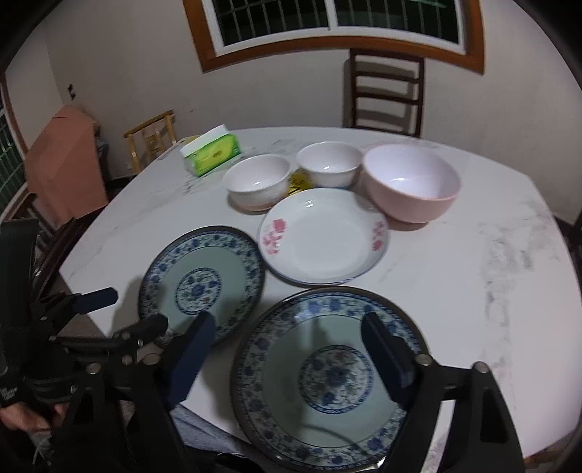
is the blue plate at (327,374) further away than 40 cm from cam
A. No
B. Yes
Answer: A
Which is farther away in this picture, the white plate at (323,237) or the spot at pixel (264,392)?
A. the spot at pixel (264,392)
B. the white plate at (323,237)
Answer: B
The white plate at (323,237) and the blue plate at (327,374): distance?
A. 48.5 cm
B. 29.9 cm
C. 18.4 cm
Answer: C
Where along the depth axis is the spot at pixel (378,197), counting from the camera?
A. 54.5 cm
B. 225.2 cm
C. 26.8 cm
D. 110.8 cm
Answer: C
